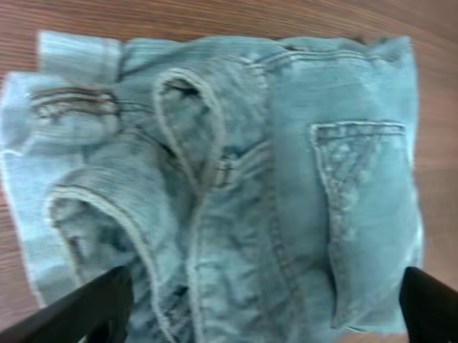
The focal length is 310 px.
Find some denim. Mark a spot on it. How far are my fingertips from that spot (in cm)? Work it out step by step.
Where the fingertips would meet: pixel (265, 281), depth ≈ 9.5 cm
Denim: pixel (205, 156), depth ≈ 12.5 cm
Ahead = object depth - fingertip depth = 12.5 - 9.5 = 3.0 cm
Right of the fingertips ≈ -2.4 cm
Down from the fingertips ≈ -4.0 cm
Distance = sqrt(ahead^2 + right^2 + down^2) = sqrt(3.0^2 + (-2.4)^2 + (-4.0)^2) = 5.5 cm
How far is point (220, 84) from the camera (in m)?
0.117
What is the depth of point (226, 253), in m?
0.131
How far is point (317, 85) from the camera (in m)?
0.175
